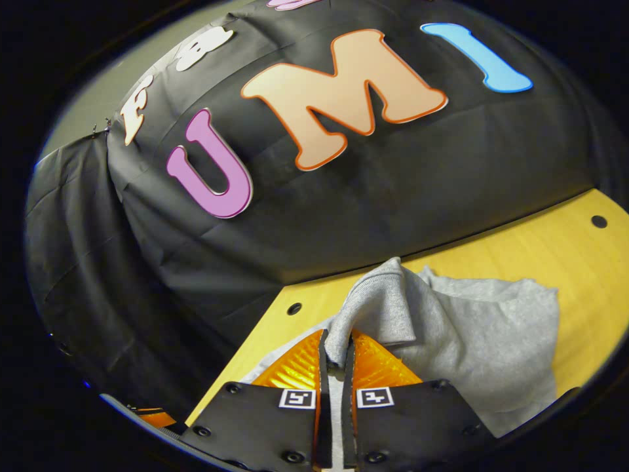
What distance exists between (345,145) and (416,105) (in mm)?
184

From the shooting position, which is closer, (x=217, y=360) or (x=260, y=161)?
(x=260, y=161)

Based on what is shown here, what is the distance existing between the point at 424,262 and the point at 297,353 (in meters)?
0.428

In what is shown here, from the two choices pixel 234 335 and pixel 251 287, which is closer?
pixel 251 287

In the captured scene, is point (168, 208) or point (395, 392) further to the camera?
point (168, 208)

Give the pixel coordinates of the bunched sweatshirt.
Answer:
(488, 341)

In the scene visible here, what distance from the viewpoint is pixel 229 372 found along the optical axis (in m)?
0.413

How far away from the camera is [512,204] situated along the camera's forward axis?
0.301 m

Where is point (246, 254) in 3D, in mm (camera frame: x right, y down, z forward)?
(-200, 61, 594)

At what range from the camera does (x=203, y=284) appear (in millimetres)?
663

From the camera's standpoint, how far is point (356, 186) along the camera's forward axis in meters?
0.429

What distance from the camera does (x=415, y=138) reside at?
34.4 centimetres

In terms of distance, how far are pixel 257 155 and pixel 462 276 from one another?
53.2 cm

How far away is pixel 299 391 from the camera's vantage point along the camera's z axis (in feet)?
0.203

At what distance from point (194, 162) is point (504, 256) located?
0.771 metres

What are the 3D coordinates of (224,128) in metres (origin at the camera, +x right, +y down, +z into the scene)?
(-0.229, -0.296, 0.420)

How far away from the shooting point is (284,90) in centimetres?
35.3

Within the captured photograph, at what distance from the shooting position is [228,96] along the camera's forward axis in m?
0.375
